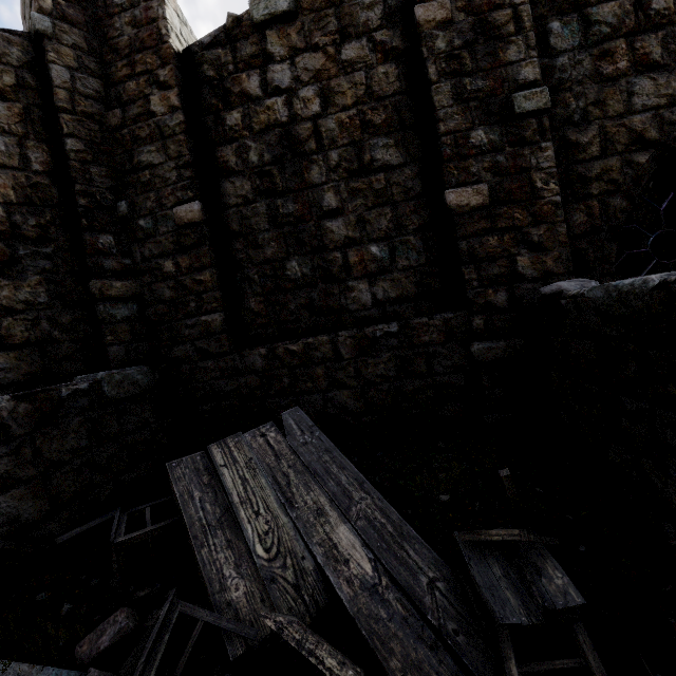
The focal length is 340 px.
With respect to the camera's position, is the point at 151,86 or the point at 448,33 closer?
the point at 448,33

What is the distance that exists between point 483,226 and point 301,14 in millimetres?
4048

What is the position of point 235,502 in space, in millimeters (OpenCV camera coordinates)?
(-892, 1423, 2928)

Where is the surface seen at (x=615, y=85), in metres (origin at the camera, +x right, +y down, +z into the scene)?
(3.52, -3.21, 4.29)

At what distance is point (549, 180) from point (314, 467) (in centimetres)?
436

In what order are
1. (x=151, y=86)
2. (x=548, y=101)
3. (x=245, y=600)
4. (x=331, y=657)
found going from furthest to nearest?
(x=151, y=86) → (x=548, y=101) → (x=245, y=600) → (x=331, y=657)

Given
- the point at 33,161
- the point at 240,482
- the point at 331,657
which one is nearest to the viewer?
the point at 331,657

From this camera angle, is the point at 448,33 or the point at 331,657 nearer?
the point at 331,657

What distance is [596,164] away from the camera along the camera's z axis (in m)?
4.35

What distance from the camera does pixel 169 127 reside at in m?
4.96

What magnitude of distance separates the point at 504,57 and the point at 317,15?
2691 mm

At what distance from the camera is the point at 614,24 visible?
4.26 m

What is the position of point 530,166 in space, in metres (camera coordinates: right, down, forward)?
(2.39, -2.13, 4.20)

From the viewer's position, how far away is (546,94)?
4070 millimetres

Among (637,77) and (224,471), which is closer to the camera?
(224,471)

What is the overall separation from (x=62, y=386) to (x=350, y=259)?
3792 mm

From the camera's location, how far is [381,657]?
2.04m

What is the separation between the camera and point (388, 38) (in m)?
4.67

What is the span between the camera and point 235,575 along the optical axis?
246 cm

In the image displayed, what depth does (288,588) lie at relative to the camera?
236 cm

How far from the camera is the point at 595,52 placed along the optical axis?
169 inches

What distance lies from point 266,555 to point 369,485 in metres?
1.00

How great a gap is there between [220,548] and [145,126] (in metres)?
5.70
